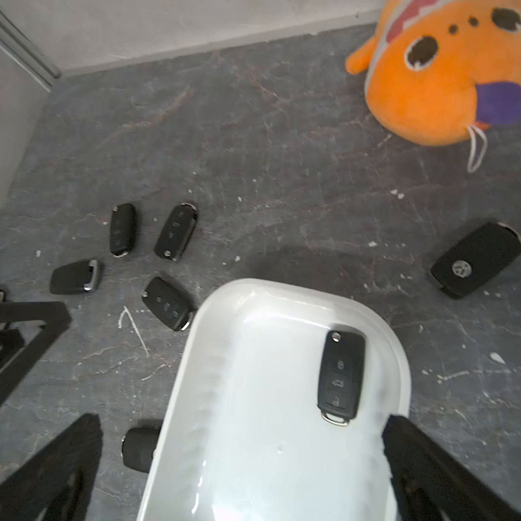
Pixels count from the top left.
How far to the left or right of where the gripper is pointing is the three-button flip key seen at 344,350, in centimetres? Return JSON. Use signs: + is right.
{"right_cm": 8.0}
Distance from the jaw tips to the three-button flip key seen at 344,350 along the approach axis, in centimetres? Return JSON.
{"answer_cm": 12.3}
